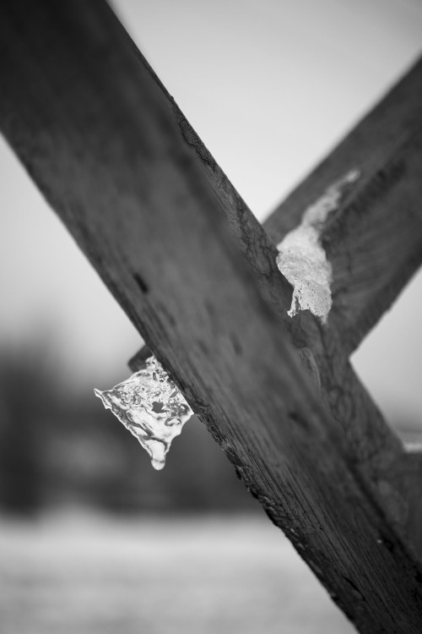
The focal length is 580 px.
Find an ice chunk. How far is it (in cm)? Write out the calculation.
Pixel: (311, 253)
Edge pixels: (293, 315), (348, 172)
Size in the image = √((348 - 293)² + (315 - 172)²) = 153 px
Actual size ≈ 9.5 cm
Depth = focal length × actual size / size in the image = 580 × 9.5 / 153 = 36.0 cm
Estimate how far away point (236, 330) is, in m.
0.222
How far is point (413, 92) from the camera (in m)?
0.432
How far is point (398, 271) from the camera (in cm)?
39.0
